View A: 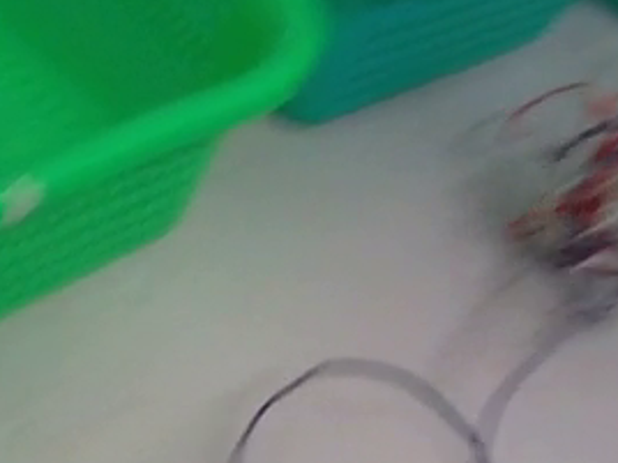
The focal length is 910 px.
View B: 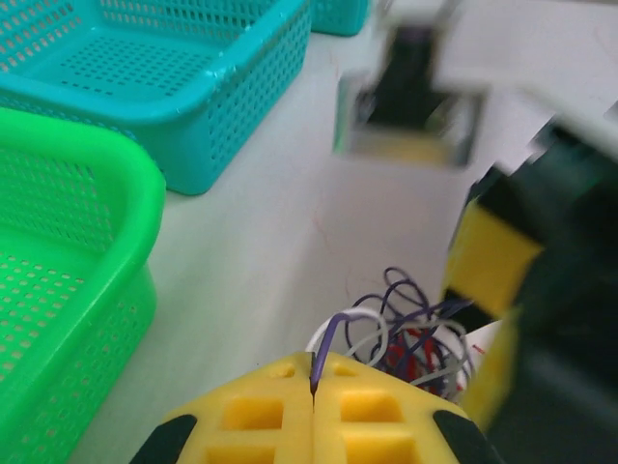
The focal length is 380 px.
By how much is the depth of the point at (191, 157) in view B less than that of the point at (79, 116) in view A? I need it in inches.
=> 6.0 in.
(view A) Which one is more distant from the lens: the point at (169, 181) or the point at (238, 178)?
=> The point at (238, 178).
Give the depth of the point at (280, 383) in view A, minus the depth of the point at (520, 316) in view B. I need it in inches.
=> 9.2 in.
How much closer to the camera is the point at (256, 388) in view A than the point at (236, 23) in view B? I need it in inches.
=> 2.9 in.
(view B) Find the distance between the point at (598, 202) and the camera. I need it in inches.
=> 3.4 in.
